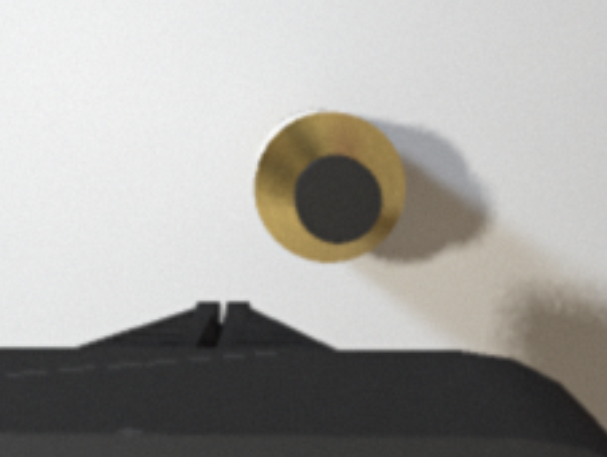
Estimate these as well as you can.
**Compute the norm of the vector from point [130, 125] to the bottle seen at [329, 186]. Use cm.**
15.6

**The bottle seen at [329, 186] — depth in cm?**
26.9

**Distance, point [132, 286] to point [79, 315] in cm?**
3.2

